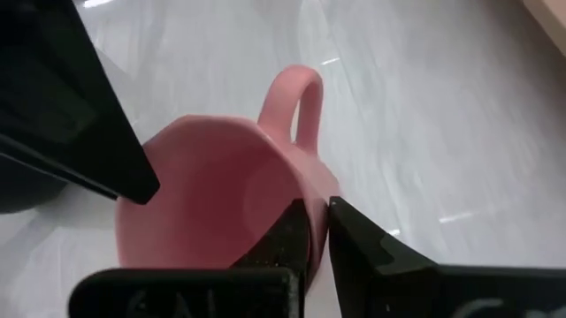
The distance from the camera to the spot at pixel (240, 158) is one hundred thirty-eight millimetres.
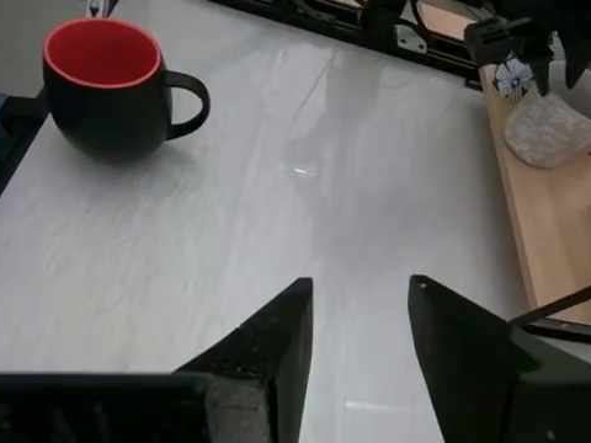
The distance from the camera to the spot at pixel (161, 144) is four hundred thirty-two millimetres.
